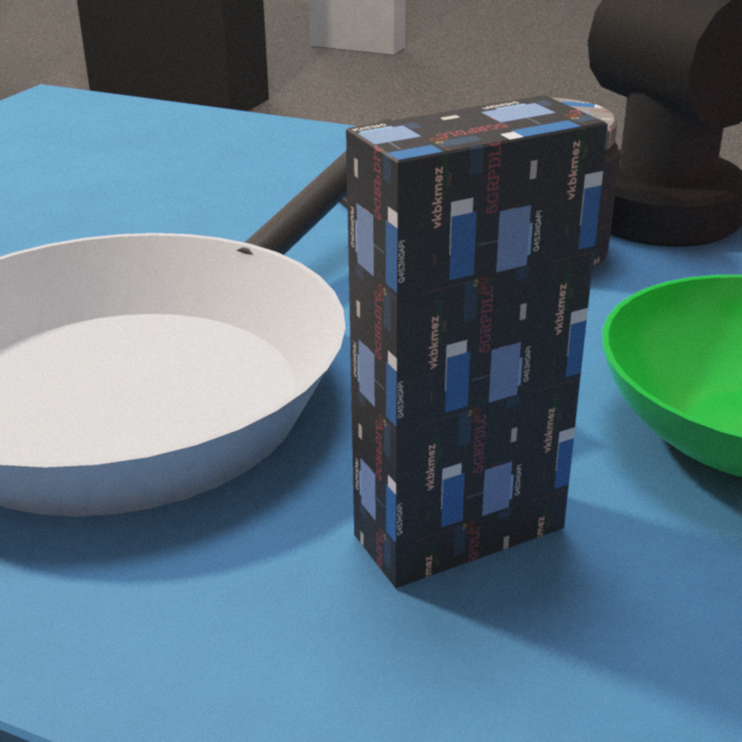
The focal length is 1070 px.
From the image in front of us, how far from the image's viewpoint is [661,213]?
2.358ft

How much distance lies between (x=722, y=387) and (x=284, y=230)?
26.9cm

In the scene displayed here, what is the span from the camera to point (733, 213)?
2.398 feet

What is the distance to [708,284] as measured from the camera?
58.2cm

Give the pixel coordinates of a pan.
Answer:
(159, 360)

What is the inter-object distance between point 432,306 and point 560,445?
103 mm

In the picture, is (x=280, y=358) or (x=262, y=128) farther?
(x=262, y=128)

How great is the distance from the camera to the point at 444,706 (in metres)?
0.39

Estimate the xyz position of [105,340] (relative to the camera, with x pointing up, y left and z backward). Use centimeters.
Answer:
(1.8, 15.3, -61.8)

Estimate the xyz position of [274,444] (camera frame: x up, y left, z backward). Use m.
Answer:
(-0.035, 0.047, -0.519)

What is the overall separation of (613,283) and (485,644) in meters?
0.33

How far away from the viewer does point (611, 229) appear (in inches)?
29.28

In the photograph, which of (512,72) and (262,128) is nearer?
(262,128)

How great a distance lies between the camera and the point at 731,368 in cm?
57.7

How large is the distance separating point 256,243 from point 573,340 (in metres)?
0.27

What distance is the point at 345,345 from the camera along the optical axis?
0.62m

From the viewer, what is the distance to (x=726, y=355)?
58.0cm

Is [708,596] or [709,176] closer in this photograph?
[708,596]
